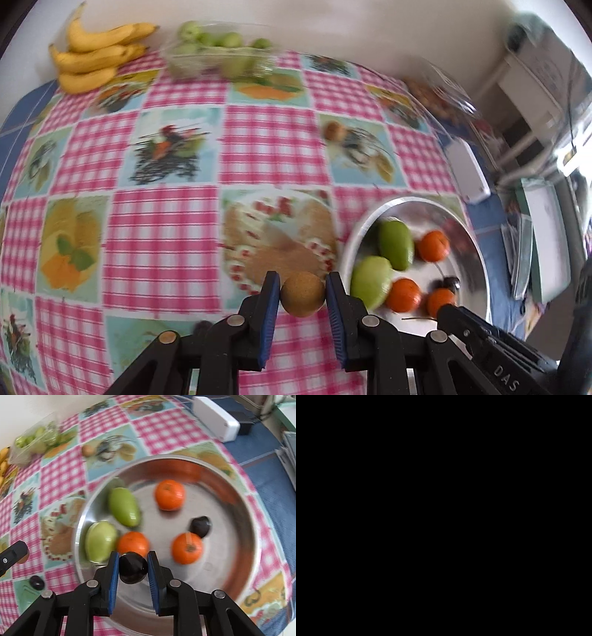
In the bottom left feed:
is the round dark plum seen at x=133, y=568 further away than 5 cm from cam Yes
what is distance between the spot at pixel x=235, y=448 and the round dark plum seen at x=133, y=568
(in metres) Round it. It comes to 0.27 m.
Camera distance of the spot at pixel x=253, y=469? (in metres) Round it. Close to 0.20 m.
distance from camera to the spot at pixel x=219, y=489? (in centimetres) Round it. It's 18 cm away.
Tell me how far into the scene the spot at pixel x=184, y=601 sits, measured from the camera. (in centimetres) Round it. It's roughly 6 cm from the lens.
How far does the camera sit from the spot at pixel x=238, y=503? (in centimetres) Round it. The camera is 16 cm from the spot at pixel x=238, y=503.
